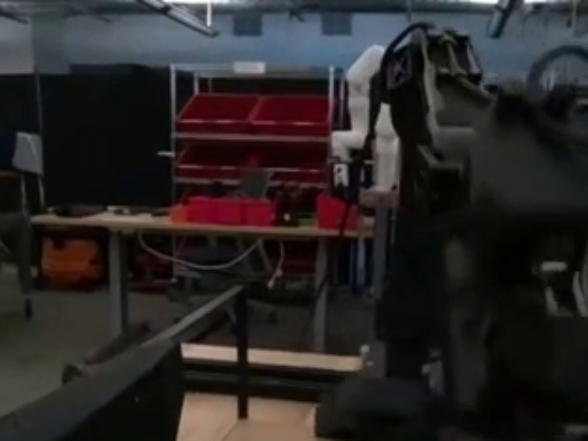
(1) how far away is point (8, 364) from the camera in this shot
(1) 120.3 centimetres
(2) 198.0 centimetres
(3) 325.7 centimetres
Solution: (3)
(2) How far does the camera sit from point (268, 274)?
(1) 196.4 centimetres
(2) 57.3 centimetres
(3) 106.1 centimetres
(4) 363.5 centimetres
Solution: (4)
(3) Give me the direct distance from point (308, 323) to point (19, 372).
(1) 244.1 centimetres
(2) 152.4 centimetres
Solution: (2)
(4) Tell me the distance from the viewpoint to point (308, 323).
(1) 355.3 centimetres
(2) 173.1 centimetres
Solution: (1)
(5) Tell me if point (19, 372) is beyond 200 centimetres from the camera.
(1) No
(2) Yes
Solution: (2)
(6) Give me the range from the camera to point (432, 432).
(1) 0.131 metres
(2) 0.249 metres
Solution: (2)
